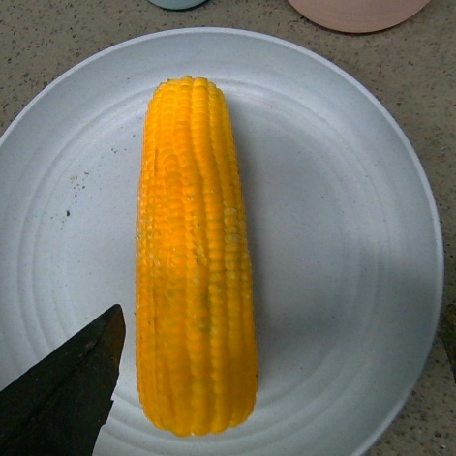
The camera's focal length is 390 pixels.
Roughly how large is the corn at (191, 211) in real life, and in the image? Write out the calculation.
True span ≈ 14.7 cm
Edge pixels: (187, 76), (199, 434)
Span in pixels = √((199 − 187)² + (434 − 76)²) = 358 px
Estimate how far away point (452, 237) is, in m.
0.19
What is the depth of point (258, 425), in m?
0.18
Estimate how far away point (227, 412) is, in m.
0.14
